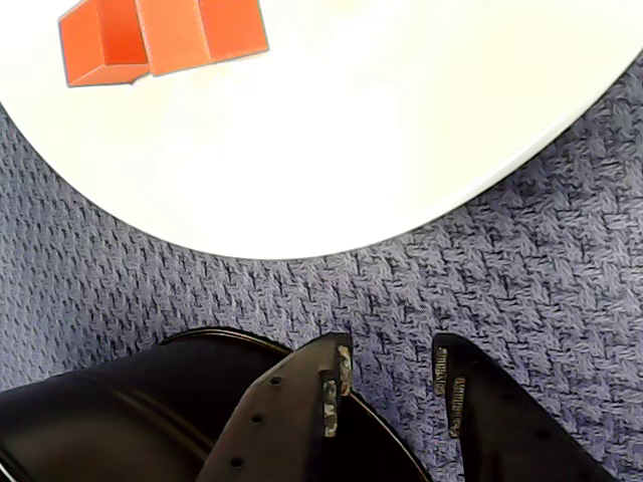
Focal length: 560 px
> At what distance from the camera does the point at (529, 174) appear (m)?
Looks like 0.125 metres.
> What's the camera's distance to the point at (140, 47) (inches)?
About 5.7 inches from the camera.
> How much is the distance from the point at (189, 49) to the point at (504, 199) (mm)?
Looks like 87 millimetres.
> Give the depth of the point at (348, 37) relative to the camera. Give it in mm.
Roughly 136 millimetres.
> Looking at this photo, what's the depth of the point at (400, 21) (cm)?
Approximately 12.8 centimetres.
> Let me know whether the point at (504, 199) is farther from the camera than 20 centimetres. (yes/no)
No.
